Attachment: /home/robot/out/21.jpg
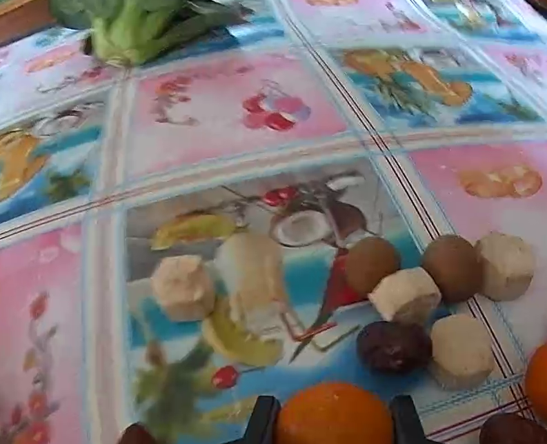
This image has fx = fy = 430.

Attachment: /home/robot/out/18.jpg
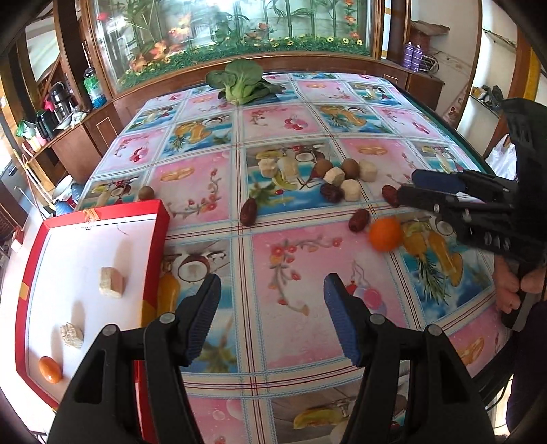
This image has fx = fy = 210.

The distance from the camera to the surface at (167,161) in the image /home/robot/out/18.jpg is 292 mm.
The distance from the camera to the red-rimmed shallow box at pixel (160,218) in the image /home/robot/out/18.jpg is 199 mm.
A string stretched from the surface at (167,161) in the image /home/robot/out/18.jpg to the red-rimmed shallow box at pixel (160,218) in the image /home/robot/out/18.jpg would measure 140 mm.
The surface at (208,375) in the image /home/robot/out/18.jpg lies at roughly 130 mm from the camera.
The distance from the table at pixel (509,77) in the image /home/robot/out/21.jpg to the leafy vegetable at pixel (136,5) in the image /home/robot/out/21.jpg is 297 mm.
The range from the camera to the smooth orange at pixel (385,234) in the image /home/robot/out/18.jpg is 172 mm.
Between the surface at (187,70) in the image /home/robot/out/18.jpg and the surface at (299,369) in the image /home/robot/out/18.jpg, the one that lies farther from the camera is the surface at (187,70) in the image /home/robot/out/18.jpg.
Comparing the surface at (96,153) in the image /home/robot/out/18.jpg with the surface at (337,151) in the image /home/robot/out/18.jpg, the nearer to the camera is the surface at (337,151) in the image /home/robot/out/18.jpg.
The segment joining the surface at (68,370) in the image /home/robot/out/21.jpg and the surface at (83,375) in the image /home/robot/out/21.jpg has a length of 8 mm.
